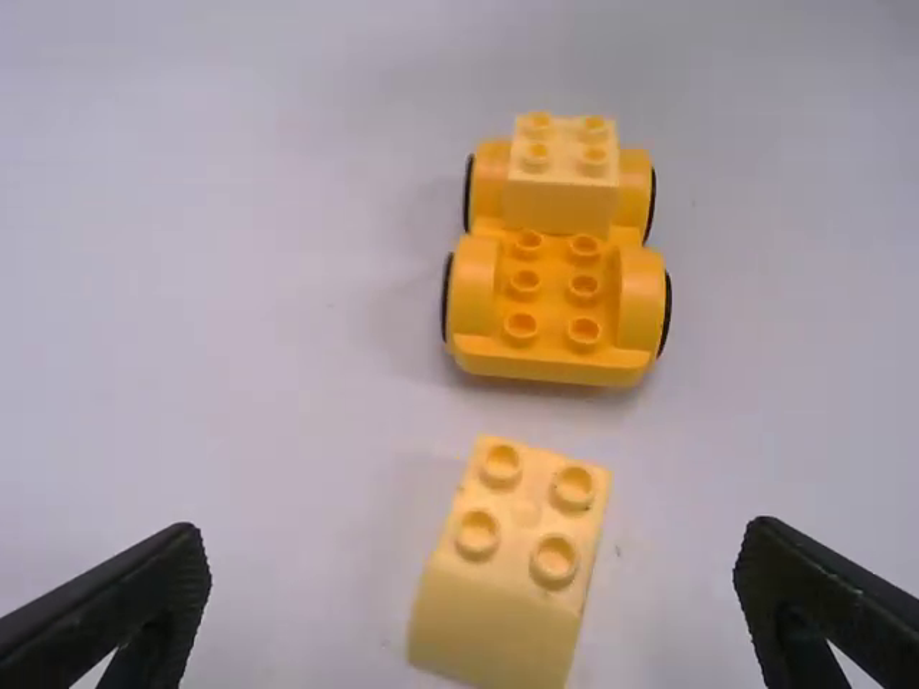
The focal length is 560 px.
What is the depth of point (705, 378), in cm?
16.2
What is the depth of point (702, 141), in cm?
23.4
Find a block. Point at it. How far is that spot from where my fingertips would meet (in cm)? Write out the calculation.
Where the fingertips would meet: at (474, 553), depth ≈ 9.5 cm
Block: at (506, 580), depth ≈ 11.0 cm
Forward = object depth - fingertip depth = 11.0 - 9.5 = 1.5 cm
Right of the fingertips ≈ 0.6 cm
Down from the fingertips ≈ 1.1 cm
Total distance = √(forward² + right² + down²) = √(1.5² + 0.6² + 1.1²) = 2.0 cm
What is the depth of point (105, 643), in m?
0.070
